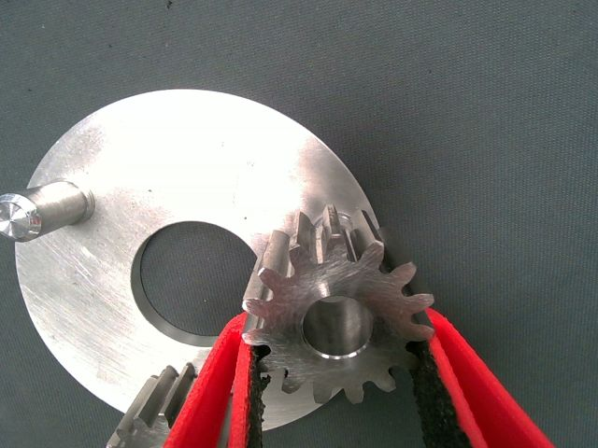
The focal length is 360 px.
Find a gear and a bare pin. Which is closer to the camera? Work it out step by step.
Gear: at (341, 322), depth ≈ 8.1 cm
Bare pin: at (42, 208), depth ≈ 10.3 cm
Compare the depths: 8.1 < 10.3
Closer to the camera: gear
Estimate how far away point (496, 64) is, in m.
0.116
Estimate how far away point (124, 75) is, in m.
0.119
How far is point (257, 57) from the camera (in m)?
0.117
